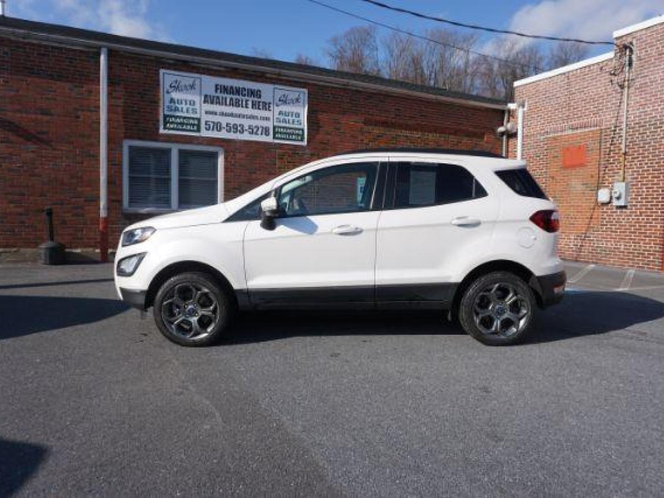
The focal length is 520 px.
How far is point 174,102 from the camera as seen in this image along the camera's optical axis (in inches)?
431

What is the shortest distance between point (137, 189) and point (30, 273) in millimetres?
2857

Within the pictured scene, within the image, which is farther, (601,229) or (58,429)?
(601,229)

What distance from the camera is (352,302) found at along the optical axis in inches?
195

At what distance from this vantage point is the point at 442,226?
4.94 m

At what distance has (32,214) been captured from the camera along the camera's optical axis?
33.2 ft

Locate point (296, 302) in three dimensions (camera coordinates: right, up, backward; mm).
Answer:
(-332, -509, -4930)

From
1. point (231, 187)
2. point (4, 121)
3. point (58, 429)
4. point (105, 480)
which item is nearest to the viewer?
point (105, 480)

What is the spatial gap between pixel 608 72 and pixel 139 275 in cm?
1136

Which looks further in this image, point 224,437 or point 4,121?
point 4,121

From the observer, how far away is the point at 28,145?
998 cm

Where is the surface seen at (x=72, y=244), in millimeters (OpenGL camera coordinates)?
(-5153, 97, -10488)

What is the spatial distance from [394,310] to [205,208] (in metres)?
2.08

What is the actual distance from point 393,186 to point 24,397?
11.4 ft

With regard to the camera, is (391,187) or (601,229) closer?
(391,187)

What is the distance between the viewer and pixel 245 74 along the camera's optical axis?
11.4m

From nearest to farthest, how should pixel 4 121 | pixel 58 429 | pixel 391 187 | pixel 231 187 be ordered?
pixel 58 429 < pixel 391 187 < pixel 4 121 < pixel 231 187

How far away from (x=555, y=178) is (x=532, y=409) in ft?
35.7

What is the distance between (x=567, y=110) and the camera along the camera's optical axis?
12705 millimetres

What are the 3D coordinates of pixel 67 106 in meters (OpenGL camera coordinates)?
(-5.11, 2.75, -10.20)

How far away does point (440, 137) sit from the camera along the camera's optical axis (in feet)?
45.4

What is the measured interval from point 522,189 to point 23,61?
9.42 meters

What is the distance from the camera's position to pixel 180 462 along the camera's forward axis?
9.22 ft
